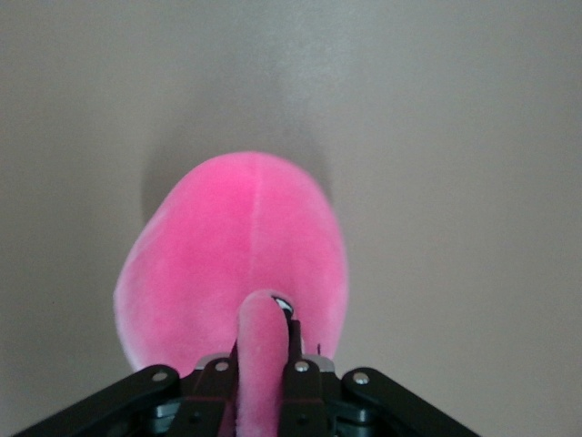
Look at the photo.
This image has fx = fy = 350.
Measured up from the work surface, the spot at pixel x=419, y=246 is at 0 millimetres.
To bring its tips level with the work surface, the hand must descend 136 millimetres.
